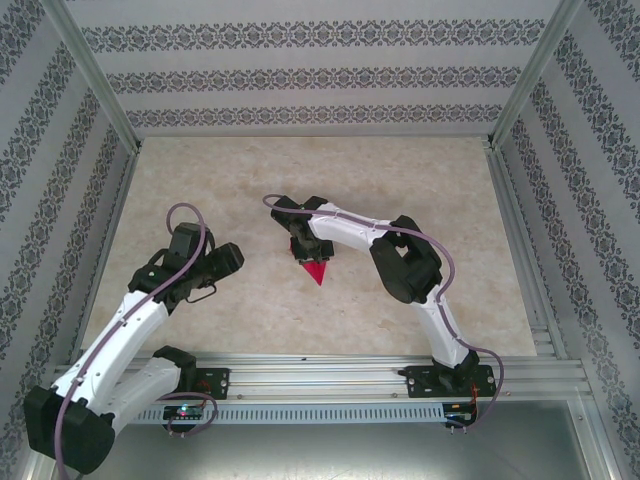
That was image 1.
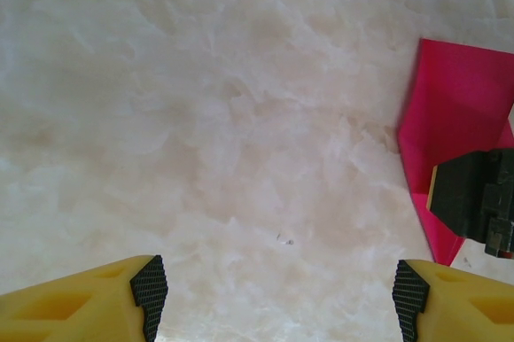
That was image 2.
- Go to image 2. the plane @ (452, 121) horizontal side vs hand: right
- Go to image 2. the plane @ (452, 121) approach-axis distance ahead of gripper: 21 cm
